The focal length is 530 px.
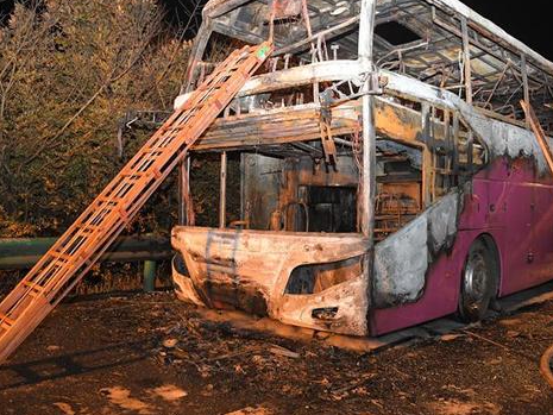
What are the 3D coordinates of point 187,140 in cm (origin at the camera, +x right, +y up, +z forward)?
(-87, 65, 515)

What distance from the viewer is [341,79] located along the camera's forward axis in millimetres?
4902

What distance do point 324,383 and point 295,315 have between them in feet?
3.38

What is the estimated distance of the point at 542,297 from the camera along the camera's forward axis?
8.67 metres

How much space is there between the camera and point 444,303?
19.4 ft

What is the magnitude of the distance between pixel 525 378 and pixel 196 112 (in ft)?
13.2

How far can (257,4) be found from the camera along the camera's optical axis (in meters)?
6.46

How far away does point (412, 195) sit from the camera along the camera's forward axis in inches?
298

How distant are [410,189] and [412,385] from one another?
12.2 feet

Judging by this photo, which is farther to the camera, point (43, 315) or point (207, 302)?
point (207, 302)

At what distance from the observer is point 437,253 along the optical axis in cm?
571

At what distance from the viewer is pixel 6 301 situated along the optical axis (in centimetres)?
446

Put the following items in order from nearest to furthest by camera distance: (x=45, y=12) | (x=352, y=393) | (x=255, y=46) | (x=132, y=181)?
(x=352, y=393) → (x=132, y=181) → (x=255, y=46) → (x=45, y=12)

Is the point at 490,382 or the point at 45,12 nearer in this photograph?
the point at 490,382

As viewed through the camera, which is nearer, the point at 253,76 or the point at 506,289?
the point at 253,76

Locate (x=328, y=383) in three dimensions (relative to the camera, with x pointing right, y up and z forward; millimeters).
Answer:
(429, -1444, 4348)

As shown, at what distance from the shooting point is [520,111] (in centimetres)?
1004

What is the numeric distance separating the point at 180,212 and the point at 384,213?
9.45 feet

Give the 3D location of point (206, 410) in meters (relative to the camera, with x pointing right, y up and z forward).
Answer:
(-0.50, -1.45, 3.76)

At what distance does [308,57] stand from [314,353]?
4.34m

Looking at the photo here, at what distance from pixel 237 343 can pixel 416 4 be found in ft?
13.8

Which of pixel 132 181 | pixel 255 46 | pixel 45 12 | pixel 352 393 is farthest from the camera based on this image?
pixel 45 12

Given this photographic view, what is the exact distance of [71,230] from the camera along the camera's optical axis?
4.79 metres
